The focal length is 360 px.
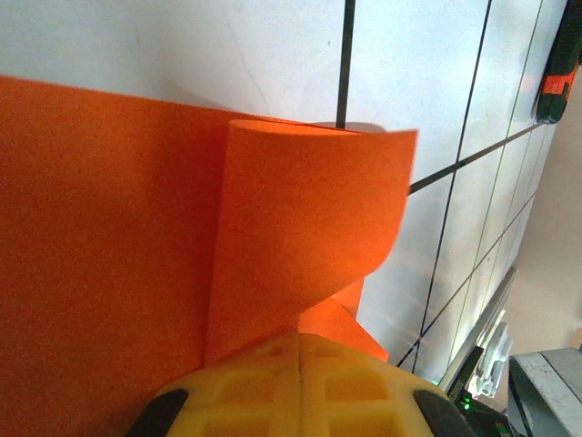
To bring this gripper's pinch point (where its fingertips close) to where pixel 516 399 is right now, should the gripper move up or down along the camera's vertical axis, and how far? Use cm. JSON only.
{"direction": "down", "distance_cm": 3.4}

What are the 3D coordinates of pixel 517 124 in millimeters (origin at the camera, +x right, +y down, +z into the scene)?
(163, -69, 254)

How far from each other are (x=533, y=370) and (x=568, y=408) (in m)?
0.014

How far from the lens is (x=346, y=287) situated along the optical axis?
10.6 centimetres

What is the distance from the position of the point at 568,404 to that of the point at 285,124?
12.5 centimetres

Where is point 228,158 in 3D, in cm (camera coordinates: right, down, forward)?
(-1.0, -1.0, 6.1)

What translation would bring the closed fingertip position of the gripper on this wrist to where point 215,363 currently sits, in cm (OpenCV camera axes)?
(-1.7, -0.5, -2.0)

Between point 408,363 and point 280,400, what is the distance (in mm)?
166

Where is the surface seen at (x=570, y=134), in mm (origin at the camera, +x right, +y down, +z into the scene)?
(382, -117, 483)

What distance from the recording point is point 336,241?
8.7 cm

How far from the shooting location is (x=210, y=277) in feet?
0.215

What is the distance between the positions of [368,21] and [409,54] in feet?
0.083

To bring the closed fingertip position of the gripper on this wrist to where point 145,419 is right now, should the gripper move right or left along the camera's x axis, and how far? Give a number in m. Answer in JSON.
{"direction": "left", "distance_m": 0.024}

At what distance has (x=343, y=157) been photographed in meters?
0.079

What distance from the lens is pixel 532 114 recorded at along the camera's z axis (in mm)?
289

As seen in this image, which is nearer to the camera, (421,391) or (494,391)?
(421,391)

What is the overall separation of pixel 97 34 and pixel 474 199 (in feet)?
0.721

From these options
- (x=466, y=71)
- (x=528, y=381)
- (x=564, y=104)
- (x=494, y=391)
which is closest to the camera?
(x=528, y=381)

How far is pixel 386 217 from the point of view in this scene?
0.109m

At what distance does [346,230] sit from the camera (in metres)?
0.089

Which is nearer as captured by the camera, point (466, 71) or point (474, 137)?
point (466, 71)

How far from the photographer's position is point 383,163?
0.100 m

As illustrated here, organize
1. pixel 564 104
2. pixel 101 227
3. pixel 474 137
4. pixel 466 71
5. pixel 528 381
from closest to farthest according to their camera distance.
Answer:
pixel 101 227
pixel 528 381
pixel 466 71
pixel 474 137
pixel 564 104

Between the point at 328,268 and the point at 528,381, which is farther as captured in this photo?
the point at 528,381

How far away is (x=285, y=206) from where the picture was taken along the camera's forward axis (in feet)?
0.228

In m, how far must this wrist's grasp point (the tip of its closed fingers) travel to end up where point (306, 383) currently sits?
0.028

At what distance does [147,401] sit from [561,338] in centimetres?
70.3
